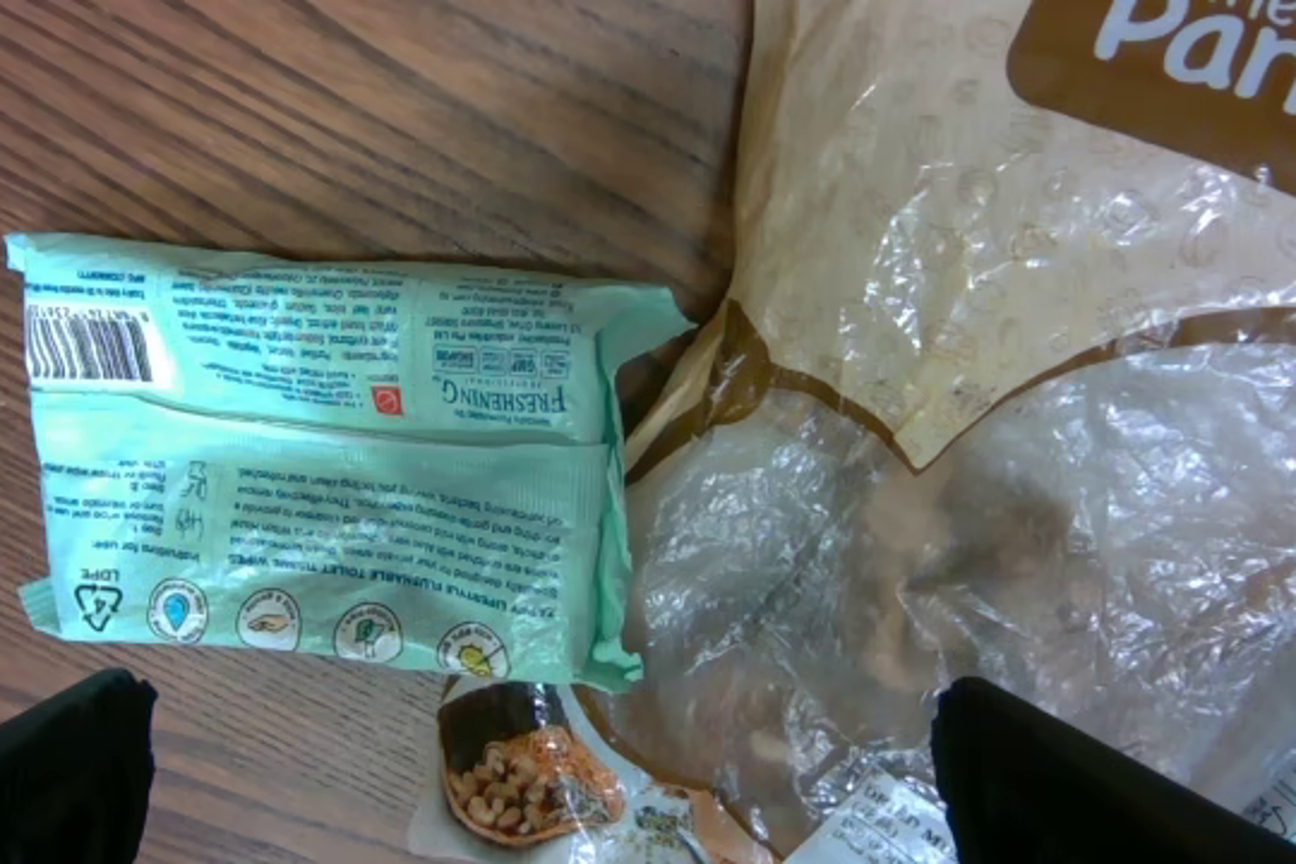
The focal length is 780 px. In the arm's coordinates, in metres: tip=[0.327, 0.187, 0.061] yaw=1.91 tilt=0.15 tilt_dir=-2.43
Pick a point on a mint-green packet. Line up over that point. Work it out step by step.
Mint-green packet: pixel (332, 428)
Going straight down, the gripper lands at: (574, 578)
Gap right in the image ≈ -0.042 m
Gap up in the image ≈ 0.022 m
Image right, in the arm's axes = (cos(yaw), sin(yaw)) = (cos(1.91), sin(1.91)) = (-0.333, 0.943)
Image up, in the arm's axes = (-sin(yaw), cos(yaw)) = (-0.943, -0.333)
Move = gap right * image right + gap up * image up = -0.042 * (-0.333, 0.943) + 0.022 * (-0.943, -0.333) = (-0.007, -0.047) m
Goal = tip + move = (0.327, 0.187) + (-0.007, -0.047) = (0.320, 0.140) m
Length of the move = sqrt((-0.007)^2 + (-0.047)^2) = 0.048 m
Lined up before the move (within 0.02 m)? 0.048 >= 0.02, so no
